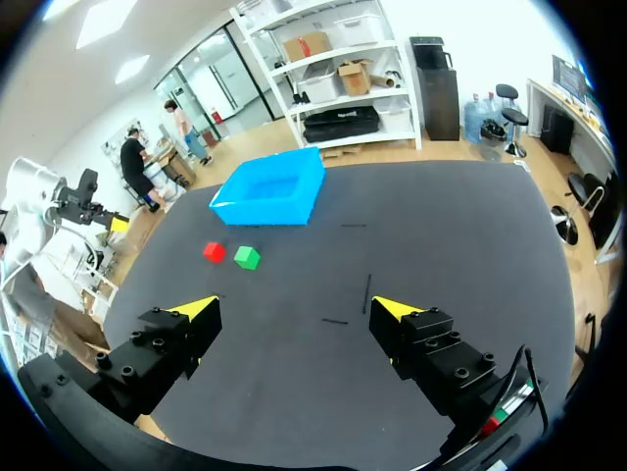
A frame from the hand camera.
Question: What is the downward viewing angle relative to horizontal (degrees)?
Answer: 47 deg

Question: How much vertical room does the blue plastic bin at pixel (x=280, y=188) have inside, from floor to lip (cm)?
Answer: 7 centimetres

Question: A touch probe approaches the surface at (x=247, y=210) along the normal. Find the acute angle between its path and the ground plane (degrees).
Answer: 3 deg

